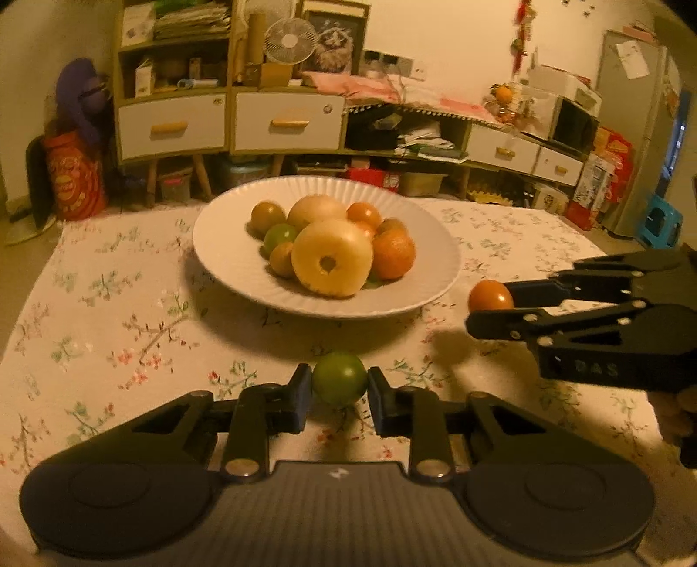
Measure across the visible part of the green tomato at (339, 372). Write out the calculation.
True size ~ 2.7 cm
Edge pixels: (339, 352), (339, 408)
Size in pixels = 408 - 352 = 56 px
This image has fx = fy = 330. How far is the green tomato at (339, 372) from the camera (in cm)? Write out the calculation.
Depth = focal length * true size / size in pixels = 330 * 2.7 / 56 = 15.9 cm
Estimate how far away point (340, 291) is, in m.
0.20
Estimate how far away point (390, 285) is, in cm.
23.3
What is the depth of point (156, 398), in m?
0.16
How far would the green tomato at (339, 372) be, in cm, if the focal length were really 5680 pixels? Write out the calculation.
Depth = focal length * true size / size in pixels = 5680 * 2.7 / 56 = 273.9 cm
